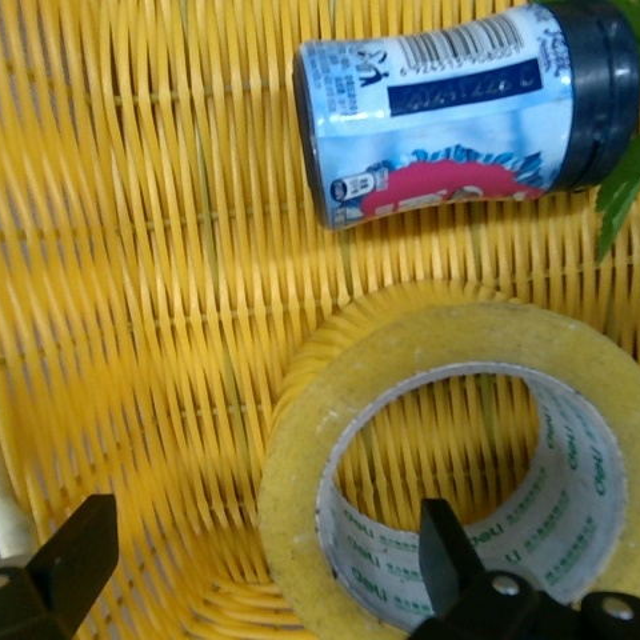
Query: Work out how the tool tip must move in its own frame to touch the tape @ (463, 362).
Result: right: 5 cm, up: 5 cm and back: 3 cm
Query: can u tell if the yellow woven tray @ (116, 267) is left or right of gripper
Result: left
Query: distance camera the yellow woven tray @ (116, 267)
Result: 16 cm
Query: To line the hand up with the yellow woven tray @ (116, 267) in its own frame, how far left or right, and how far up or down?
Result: left: 5 cm and up: 8 cm
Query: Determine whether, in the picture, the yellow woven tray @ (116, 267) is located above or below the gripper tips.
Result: above
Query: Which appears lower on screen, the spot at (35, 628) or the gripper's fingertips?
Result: the spot at (35, 628)
